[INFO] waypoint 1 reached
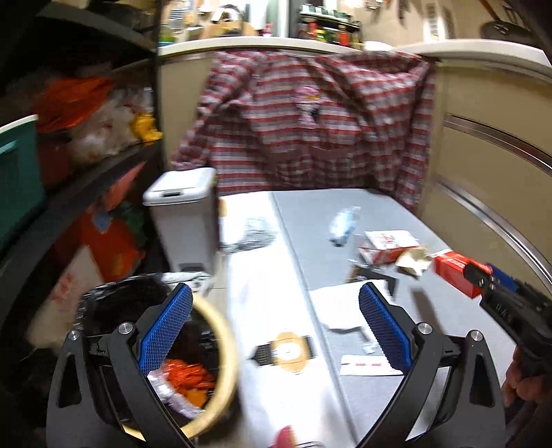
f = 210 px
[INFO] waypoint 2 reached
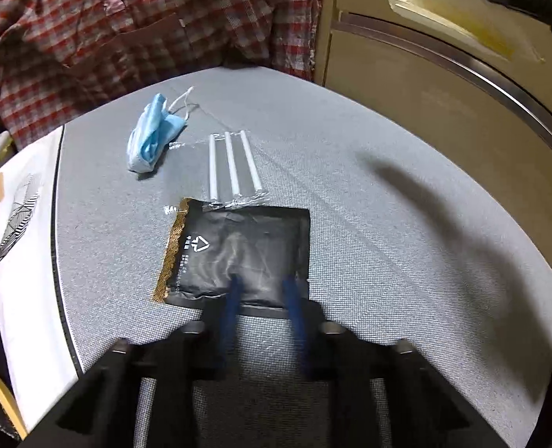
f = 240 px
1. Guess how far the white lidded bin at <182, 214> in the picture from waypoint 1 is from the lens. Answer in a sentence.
Seen from the camera, the white lidded bin at <182, 214> in the picture from waypoint 1 lies at a depth of 0.570 m.
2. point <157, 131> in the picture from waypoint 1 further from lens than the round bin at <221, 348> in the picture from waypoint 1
yes
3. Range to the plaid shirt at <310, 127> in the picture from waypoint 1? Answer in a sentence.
Measured from the camera, the plaid shirt at <310, 127> in the picture from waypoint 1 is 0.660 m away.
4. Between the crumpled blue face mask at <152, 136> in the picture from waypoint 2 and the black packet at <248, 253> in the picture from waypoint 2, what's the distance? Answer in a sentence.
The crumpled blue face mask at <152, 136> in the picture from waypoint 2 and the black packet at <248, 253> in the picture from waypoint 2 are 0.131 m apart.
